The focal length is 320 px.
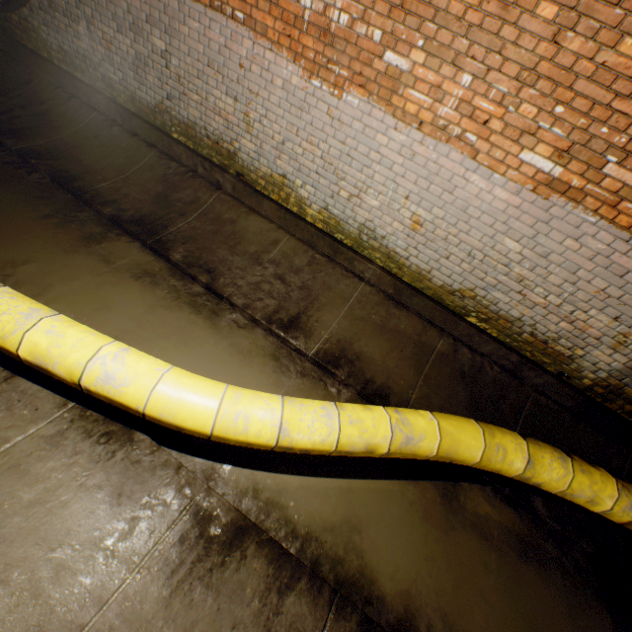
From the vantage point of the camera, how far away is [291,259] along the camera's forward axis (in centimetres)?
437

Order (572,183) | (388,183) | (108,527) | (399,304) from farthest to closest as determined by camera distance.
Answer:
(399,304)
(388,183)
(572,183)
(108,527)

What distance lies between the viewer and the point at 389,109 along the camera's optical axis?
322cm

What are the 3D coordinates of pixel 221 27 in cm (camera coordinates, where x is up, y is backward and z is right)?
(328, -359, -107)

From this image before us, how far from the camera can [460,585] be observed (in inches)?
107

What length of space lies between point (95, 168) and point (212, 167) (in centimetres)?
170

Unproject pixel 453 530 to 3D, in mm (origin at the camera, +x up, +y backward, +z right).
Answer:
(-2030, -2986, 1302)

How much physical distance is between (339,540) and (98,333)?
257 cm

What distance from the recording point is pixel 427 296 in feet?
13.5

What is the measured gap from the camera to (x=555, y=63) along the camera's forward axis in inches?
96.8

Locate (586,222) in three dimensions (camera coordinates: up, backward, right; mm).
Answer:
(872, -2951, 2522)

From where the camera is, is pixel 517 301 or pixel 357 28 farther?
pixel 517 301

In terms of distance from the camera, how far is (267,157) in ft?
13.8

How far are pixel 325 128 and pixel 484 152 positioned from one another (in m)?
1.73

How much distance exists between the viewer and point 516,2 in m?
2.36

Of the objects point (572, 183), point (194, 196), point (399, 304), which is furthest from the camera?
point (194, 196)

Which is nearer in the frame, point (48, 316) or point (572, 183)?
point (48, 316)

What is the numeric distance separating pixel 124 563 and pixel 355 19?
471cm

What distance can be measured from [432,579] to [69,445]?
3.10m

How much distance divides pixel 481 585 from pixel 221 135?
5792 millimetres

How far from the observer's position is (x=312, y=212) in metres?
4.33

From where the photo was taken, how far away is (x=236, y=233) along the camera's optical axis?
4.45 meters

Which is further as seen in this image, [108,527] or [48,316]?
[48,316]
